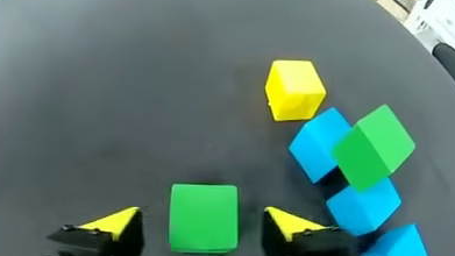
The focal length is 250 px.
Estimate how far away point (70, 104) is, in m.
0.162
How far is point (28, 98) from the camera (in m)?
0.162
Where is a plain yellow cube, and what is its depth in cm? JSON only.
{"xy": [296, 87], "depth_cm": 14.5}
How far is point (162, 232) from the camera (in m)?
0.121
